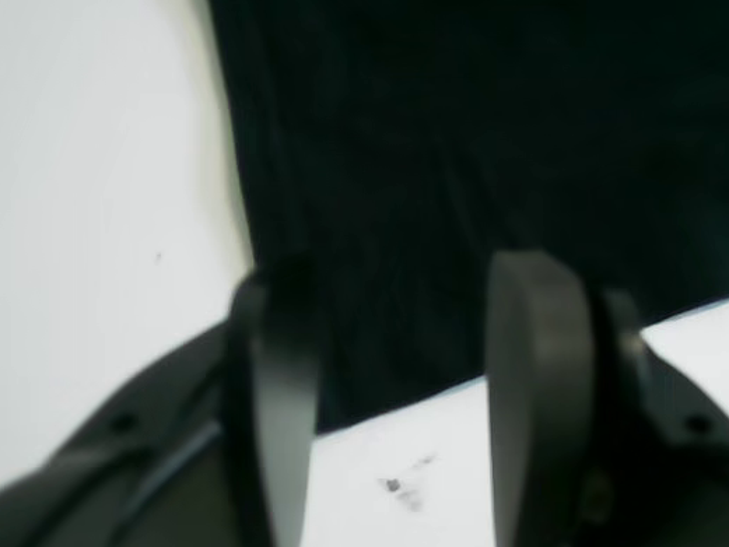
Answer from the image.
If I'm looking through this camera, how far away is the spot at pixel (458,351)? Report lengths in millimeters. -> About 228 millimeters
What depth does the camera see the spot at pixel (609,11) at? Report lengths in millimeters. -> About 258 millimeters
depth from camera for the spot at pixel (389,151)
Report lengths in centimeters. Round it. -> About 26 centimeters
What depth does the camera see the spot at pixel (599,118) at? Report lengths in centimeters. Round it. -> About 24 centimeters
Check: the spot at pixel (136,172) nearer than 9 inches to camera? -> Nope
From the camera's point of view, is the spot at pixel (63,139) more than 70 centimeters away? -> Nope
